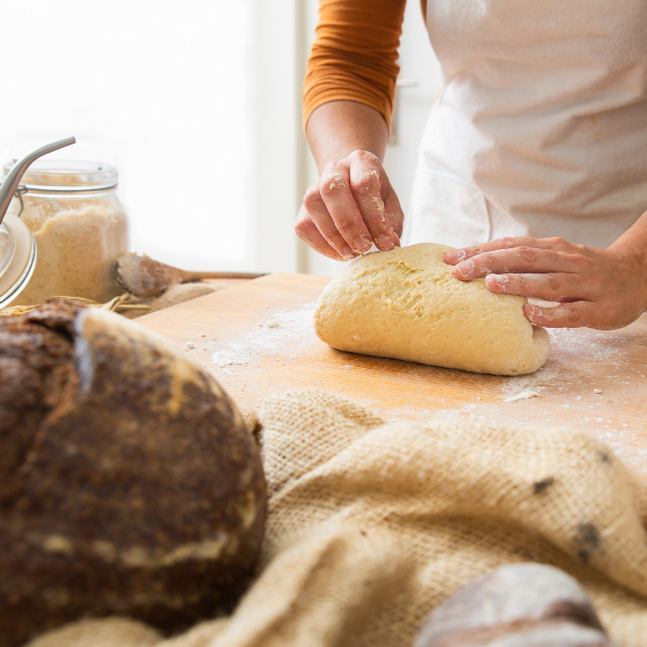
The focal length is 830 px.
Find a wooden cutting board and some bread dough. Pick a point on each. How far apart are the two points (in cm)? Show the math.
Wooden cutting board: at (573, 385), depth ≈ 67.0 cm
Bread dough: at (427, 314), depth ≈ 68.9 cm
Gap in the image plane ≈ 13.2 cm
Depth gap = 68.9 - 67.0 = 1.9 cm
Straight-line distance = √(gap in the image plane² + depth gap²) = √(13.2² + 1.9²) = 13.3 cm
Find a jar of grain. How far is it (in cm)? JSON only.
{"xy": [73, 230], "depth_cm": 77.3}
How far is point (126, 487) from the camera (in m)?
0.370
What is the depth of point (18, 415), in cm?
37.1
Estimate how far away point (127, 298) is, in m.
0.830
